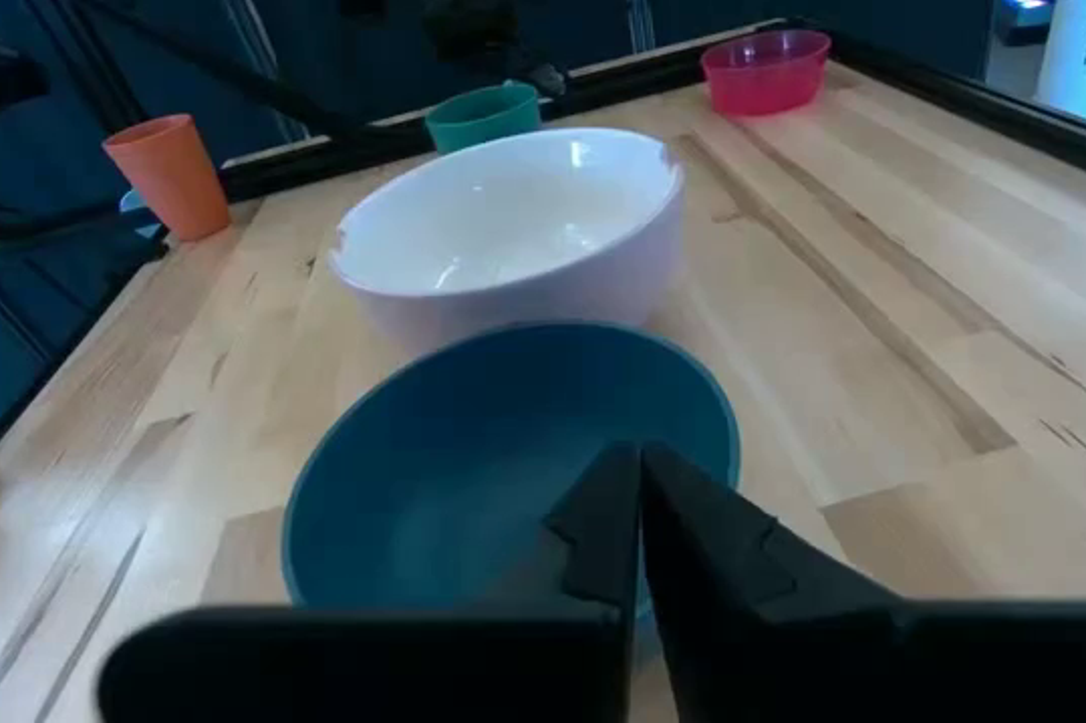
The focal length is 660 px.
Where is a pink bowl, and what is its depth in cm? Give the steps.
Position in the image: (764, 69)
Endpoints: (711, 82), (822, 64)
Span in pixels = sqrt((822 - 711)^2 + (82 - 64)^2) = 112 px
Physical span: about 10.0 cm
Distance from the camera = focal length * physical span / span in pixels = 660 * 10.0 / 112 = 58.9 cm
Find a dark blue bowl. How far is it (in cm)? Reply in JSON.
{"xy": [446, 464], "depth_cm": 27.0}
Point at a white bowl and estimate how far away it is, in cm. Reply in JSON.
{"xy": [522, 232], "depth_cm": 41.1}
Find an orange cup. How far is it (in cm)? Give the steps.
Position in the image: (160, 156)
Endpoints: (139, 194), (209, 163)
Span in pixels = sqrt((209 - 139)^2 + (194 - 163)^2) = 77 px
Physical span: about 6.8 cm
Distance from the camera = focal length * physical span / span in pixels = 660 * 6.8 / 77 = 58.3 cm
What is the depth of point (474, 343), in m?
0.269
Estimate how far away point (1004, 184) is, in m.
0.424
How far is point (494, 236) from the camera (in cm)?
40.9
